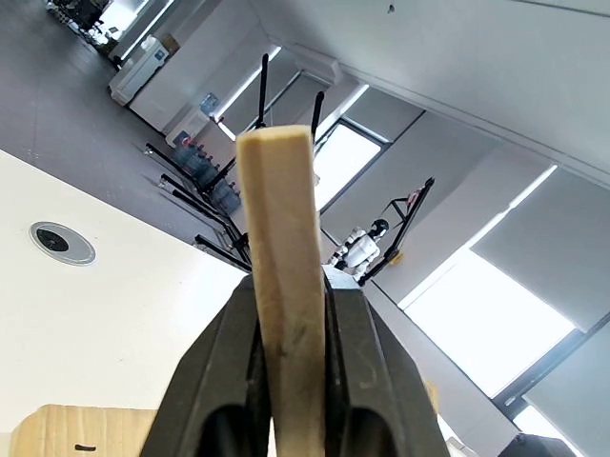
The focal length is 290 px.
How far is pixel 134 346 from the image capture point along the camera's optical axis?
26.6 centimetres

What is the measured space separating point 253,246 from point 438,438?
0.046 metres

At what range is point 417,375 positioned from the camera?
5.8 cm

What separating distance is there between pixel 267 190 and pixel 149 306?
32.5cm

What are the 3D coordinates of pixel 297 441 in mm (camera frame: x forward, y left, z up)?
(66, 2, -44)

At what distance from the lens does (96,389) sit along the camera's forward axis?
8.24 inches

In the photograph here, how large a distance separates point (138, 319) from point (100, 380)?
86 millimetres

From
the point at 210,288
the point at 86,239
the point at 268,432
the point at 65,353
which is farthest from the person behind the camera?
the point at 210,288

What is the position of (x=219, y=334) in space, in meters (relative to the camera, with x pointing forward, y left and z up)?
(0.062, 0.018, -0.018)

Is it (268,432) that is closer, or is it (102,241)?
(268,432)

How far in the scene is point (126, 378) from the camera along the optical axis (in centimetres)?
23.5

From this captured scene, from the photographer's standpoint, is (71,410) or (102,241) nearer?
(71,410)

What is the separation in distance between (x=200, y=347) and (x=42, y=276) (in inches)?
10.66

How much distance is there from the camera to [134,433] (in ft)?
0.579

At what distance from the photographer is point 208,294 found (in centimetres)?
44.7

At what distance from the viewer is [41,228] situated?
0.285 m

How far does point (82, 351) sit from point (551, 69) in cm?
272.1

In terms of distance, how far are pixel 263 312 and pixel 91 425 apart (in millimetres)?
173

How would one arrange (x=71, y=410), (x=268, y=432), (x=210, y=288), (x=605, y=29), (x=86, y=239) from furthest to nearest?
(x=605, y=29)
(x=210, y=288)
(x=86, y=239)
(x=71, y=410)
(x=268, y=432)

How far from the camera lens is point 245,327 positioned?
0.208 ft

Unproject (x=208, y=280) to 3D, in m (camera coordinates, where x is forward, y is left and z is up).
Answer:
(0.487, 0.162, -0.052)

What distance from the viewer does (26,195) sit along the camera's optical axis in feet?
0.986

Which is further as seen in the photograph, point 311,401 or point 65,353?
point 65,353
